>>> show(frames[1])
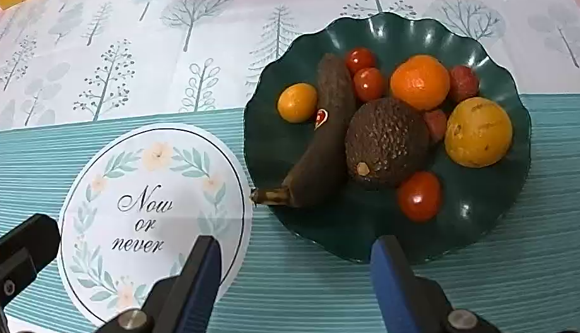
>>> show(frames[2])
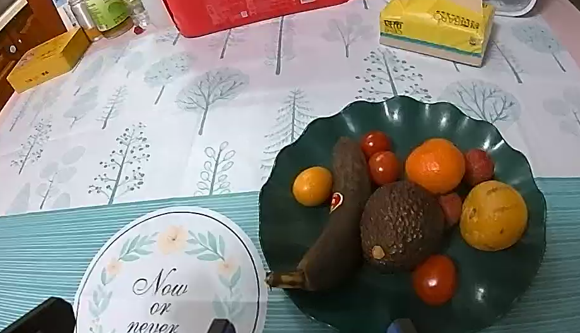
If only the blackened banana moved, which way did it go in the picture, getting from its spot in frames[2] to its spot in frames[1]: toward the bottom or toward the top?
toward the top
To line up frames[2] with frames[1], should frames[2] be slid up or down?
up
